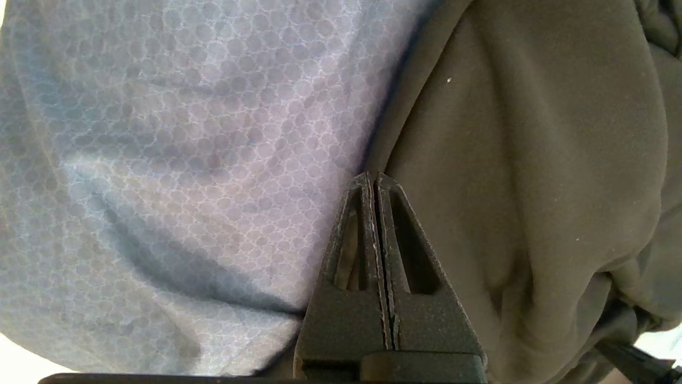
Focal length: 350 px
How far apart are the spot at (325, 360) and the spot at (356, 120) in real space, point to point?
11.1 centimetres
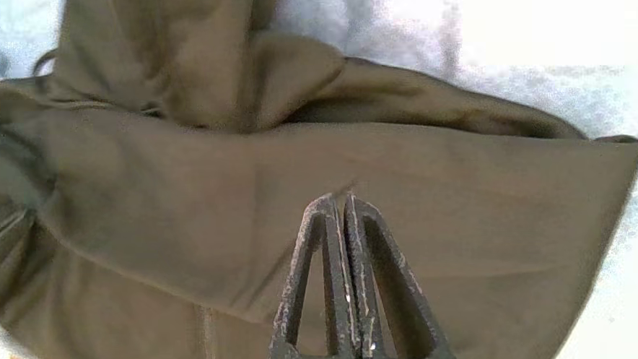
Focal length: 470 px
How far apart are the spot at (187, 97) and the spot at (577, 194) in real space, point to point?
24.2 centimetres
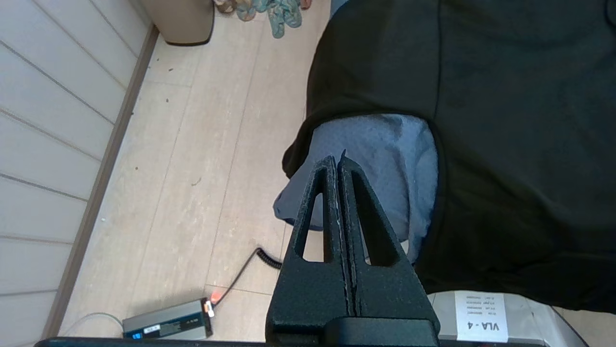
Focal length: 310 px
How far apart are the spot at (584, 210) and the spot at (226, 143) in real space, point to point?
91.8 centimetres
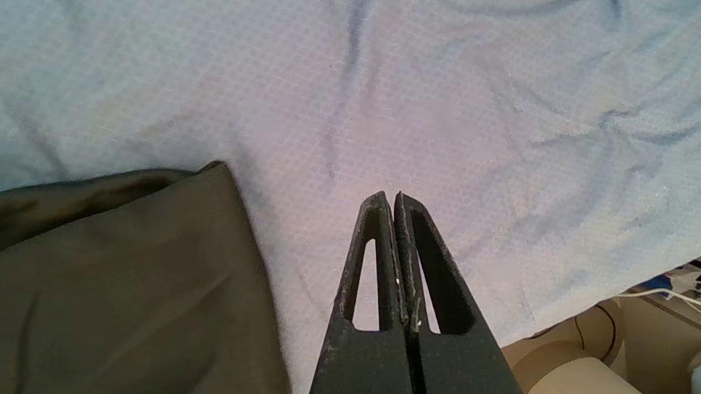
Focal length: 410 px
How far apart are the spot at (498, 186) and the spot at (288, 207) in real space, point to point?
20.6 centimetres
